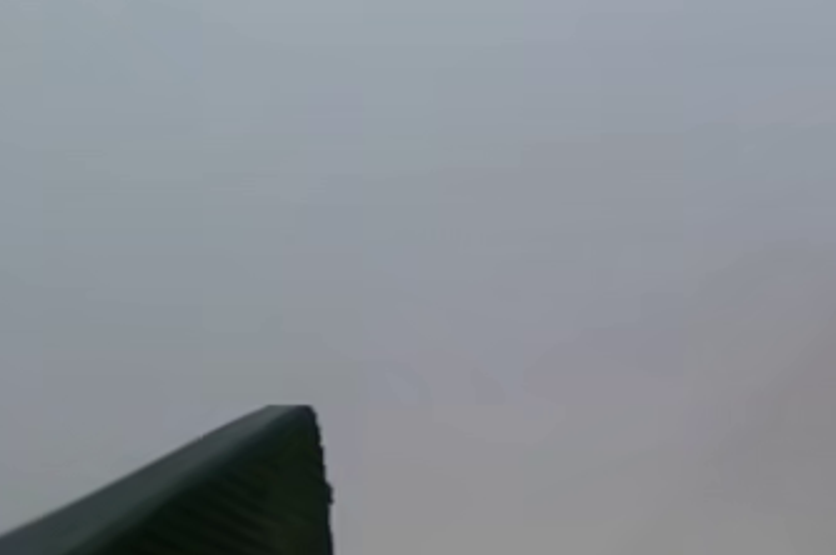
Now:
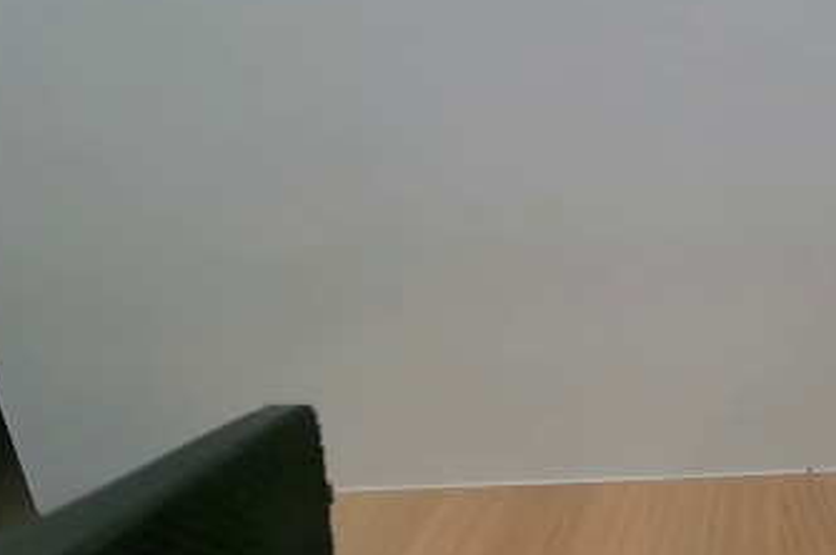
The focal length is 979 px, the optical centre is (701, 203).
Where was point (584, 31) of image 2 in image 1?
[393, 358]
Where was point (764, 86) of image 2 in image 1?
[572, 382]
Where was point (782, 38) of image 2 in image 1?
[582, 339]
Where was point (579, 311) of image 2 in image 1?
out of view
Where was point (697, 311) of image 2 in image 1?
out of view
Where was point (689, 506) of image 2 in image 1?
out of view
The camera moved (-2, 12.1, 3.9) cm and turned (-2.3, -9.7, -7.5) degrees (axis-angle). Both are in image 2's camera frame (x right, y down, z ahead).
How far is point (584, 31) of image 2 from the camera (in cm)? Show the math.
In image 1: (393, 358)
Lens distortion: small
Without the rotation = (393, 358) rotated by (2.3, 9.7, 7.5) degrees = (554, 284)
Parallax in y = 284 − 31 = 253 px
Pixels from centre = 284 − 203 = 81 px
Depth = (focal length × move down − pixels from centre × move ahead) / parallax = (979 × 12.1 − 81 × 3.9) / 253 = (11845.9 − 315.9) / 253 = 11530 / 253 = 45.6 cm
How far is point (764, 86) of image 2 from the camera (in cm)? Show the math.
In image 1: (572, 382)
Lens distortion: small
Without the rotation = (572, 382) rotated by (2.3, 9.7, 7.5) degrees = (719, 333)
Parallax in y = 333 − 86 = 247 px
Pixels from centre = 333 − 203 = 130 px
Depth = (focal length × move down − pixels from centre × move ahead) / parallax = (979 × 12.1 − 130 × 3.9) / 247 = (11845.9 − 507) / 247 = 11338.9 / 247 = 45.9 cm
